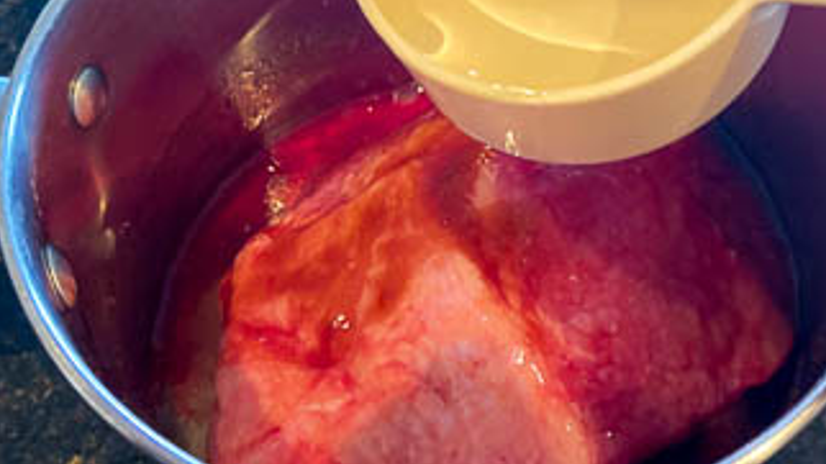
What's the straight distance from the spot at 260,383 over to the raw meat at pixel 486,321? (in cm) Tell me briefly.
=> My estimate is 4 centimeters.
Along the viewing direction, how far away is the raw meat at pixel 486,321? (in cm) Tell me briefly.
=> It's roughly 30 centimeters from the lens.
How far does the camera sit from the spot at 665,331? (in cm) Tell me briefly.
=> 30 centimeters.
